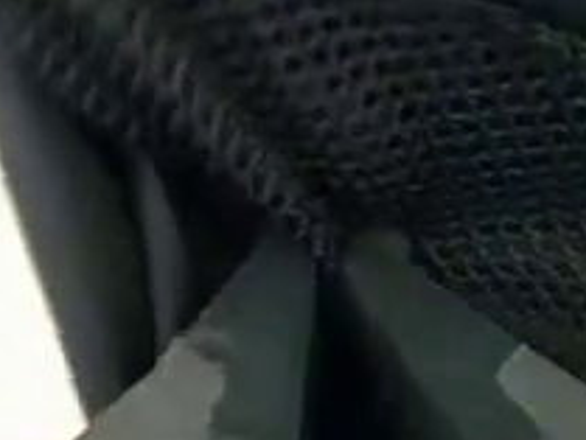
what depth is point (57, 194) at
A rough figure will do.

About 10cm

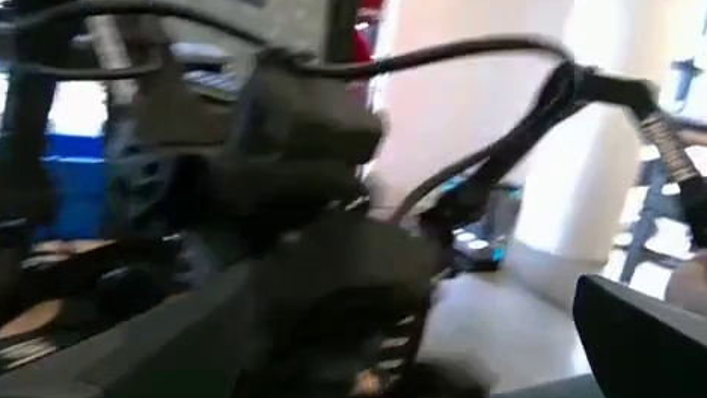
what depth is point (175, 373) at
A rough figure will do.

About 7cm

